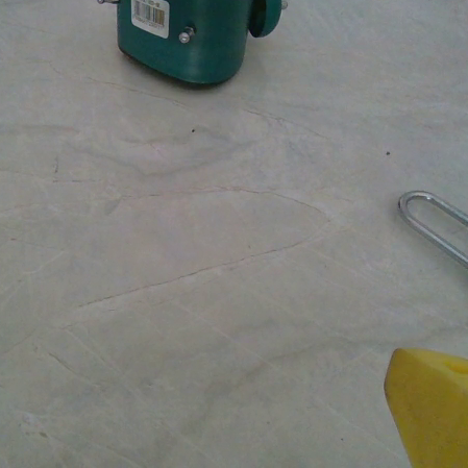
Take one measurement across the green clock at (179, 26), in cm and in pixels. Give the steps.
Physical size ~ 10.0 cm
Endpoints: (118, 26), (275, 26)
Apparent size = 275 - 118 = 157 px
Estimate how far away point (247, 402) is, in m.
0.141
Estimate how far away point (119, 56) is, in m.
0.279
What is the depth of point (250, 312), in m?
0.162
